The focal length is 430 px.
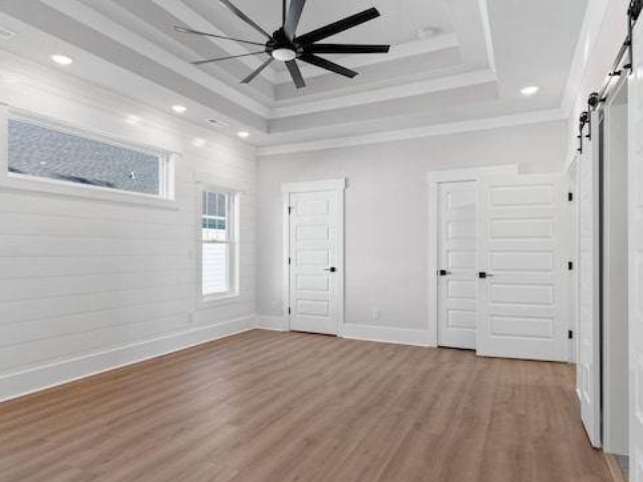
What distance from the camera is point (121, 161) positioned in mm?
4554

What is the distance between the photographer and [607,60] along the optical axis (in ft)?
8.73

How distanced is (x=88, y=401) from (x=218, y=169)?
135 inches

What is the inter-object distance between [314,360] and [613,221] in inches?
125

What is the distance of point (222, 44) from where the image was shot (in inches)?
178

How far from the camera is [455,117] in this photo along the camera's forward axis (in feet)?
17.5

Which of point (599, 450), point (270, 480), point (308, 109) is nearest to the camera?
point (270, 480)

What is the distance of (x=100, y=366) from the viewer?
4.15 metres

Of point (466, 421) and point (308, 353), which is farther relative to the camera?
point (308, 353)

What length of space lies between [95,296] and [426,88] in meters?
4.26

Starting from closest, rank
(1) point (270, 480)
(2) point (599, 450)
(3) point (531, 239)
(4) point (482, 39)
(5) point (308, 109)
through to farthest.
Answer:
(1) point (270, 480) → (2) point (599, 450) → (4) point (482, 39) → (3) point (531, 239) → (5) point (308, 109)

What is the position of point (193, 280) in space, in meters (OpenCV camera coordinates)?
(-1.64, 0.50, 5.42)

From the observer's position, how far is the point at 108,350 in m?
4.26

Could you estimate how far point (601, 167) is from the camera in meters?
2.76

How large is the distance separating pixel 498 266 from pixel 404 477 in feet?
10.6

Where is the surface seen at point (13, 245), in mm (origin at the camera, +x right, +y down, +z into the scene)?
(-2554, 40, 3470)

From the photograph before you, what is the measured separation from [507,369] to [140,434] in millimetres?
3543

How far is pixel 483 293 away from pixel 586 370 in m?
2.08

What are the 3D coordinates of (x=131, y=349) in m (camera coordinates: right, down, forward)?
(-2.04, 1.16, 4.50)

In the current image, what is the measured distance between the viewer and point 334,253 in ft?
20.3

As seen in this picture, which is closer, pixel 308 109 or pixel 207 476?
pixel 207 476

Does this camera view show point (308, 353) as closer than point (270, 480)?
No

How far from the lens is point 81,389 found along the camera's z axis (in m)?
3.64
